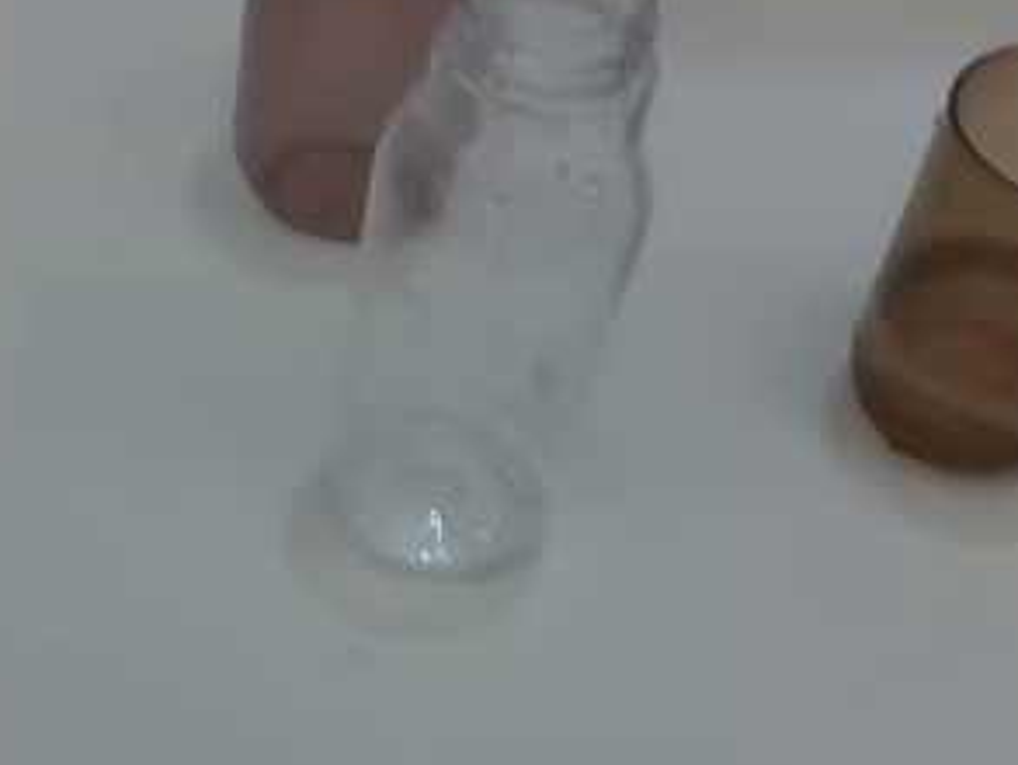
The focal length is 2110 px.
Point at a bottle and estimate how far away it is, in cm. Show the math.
Location: (502, 227)
Endpoints: (364, 229), (627, 280)
Apparent span = √((627 - 364)² + (280 - 229)²) = 268 px
Real span ≈ 5.9 cm
Depth = focal length × real span / apparent span = 2110 × 5.9 / 268 = 46.5 cm
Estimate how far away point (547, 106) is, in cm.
42.6
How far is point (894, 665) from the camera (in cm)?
50.5
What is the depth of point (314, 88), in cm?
55.4
